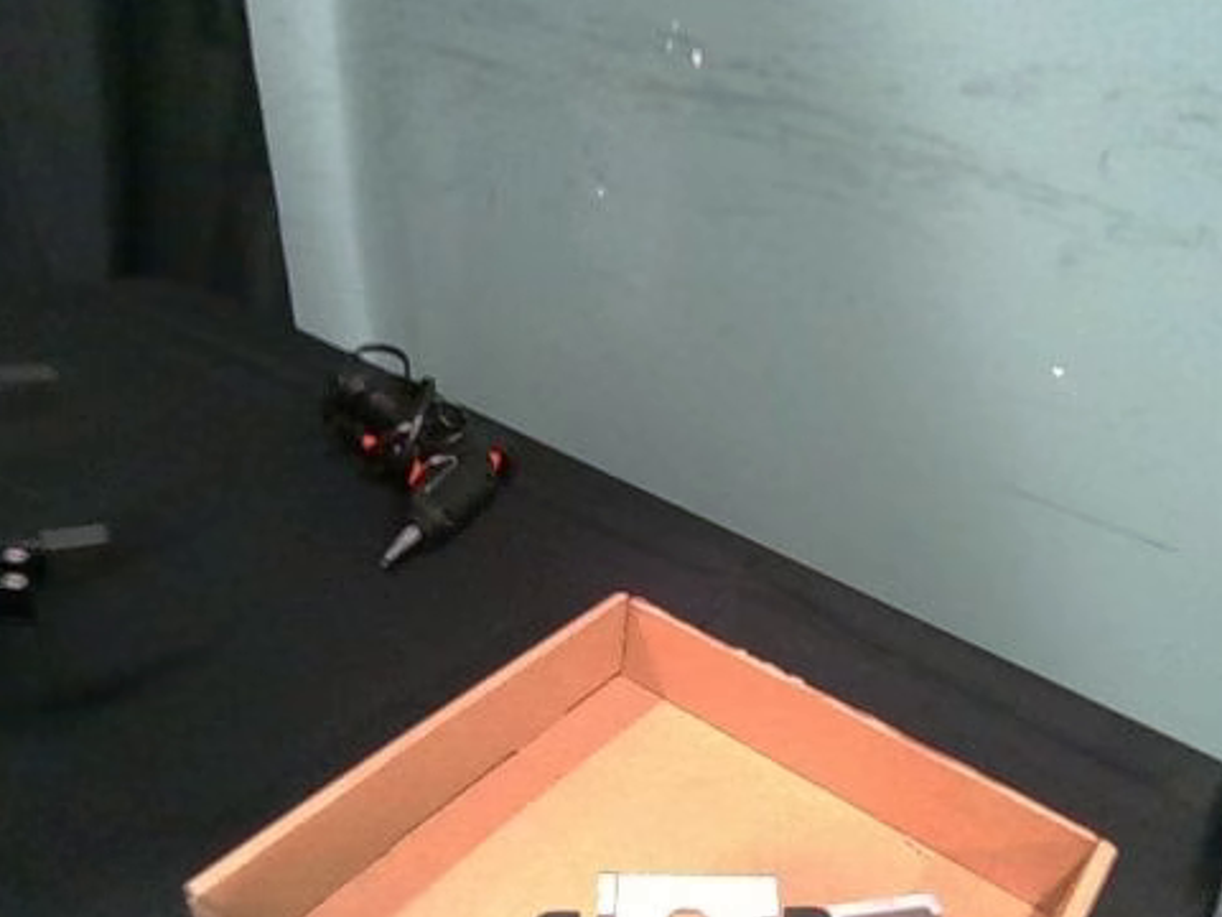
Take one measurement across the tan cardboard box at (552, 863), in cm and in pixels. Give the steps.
Actual size: about 27.6 cm
Opposite edges: (186, 889), (1078, 826)
Apparent size = sqrt((1078 - 186)^2 + (889 - 826)^2) = 894 px
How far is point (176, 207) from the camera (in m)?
0.854
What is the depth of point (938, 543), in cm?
76.8
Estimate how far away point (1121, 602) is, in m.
0.693
